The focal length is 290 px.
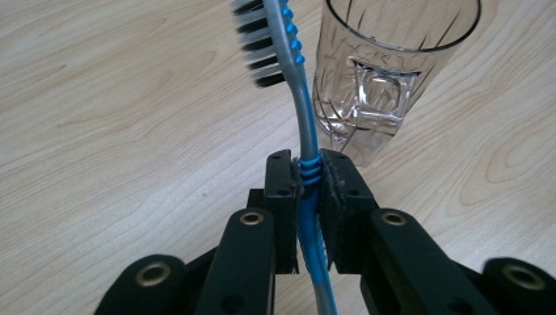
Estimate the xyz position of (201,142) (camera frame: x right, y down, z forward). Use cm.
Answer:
(-6.0, -1.2, 22.0)

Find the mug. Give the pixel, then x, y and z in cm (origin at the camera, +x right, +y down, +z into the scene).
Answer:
(386,72), at (5.3, -4.2, 13.9)

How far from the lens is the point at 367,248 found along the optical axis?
7.5 centimetres

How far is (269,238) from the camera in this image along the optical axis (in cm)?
6.5

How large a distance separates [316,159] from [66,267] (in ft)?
0.62

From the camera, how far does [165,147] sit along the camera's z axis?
218 millimetres

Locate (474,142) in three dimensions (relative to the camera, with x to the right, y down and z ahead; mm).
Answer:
(154, -12, 222)

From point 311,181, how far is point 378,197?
0.408 feet

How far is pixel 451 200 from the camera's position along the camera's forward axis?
0.668 ft

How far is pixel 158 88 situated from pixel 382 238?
8.99 inches

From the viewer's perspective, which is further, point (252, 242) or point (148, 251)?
point (148, 251)

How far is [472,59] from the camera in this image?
0.836 ft

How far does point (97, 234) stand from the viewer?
0.629ft

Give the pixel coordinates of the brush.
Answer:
(302, 112)

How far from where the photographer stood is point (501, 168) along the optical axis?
8.40 inches

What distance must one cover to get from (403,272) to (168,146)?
199mm

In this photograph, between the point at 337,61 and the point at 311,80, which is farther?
the point at 311,80

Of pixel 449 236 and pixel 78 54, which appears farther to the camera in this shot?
pixel 78 54

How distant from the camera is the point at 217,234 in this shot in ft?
0.63
